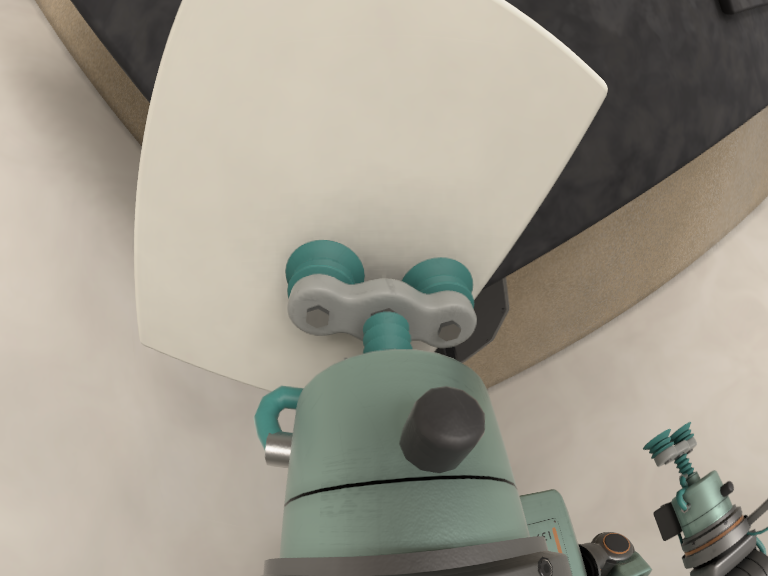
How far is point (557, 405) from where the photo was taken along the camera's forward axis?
138.6 centimetres

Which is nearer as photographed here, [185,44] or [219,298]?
[185,44]

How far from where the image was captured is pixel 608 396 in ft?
4.051

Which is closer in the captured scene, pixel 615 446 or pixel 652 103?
pixel 652 103

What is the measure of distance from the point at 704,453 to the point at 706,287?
922 mm

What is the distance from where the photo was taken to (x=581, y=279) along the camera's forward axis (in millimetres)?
1306

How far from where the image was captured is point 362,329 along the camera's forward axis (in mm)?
116

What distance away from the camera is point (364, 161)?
105 millimetres

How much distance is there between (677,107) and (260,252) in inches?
18.82

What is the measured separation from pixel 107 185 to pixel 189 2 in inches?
39.19

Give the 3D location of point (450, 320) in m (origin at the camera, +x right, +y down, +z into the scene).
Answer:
(0.024, 0.012, 0.116)

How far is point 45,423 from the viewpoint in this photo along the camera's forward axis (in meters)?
0.317

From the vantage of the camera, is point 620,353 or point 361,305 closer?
point 361,305

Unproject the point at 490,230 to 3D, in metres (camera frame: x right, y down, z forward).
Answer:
(0.042, -0.023, 0.122)

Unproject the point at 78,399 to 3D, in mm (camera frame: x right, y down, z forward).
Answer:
(-608, 222, 409)

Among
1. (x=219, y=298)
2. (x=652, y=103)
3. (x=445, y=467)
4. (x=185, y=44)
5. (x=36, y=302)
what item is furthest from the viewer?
(x=36, y=302)

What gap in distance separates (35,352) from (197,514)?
486mm

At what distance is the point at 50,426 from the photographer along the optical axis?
325 mm

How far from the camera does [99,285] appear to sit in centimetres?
56.6

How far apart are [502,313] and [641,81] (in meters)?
0.893

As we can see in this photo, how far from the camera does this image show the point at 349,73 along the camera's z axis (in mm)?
87

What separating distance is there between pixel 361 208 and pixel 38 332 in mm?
746

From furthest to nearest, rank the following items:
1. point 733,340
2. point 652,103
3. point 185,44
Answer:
point 733,340 → point 652,103 → point 185,44
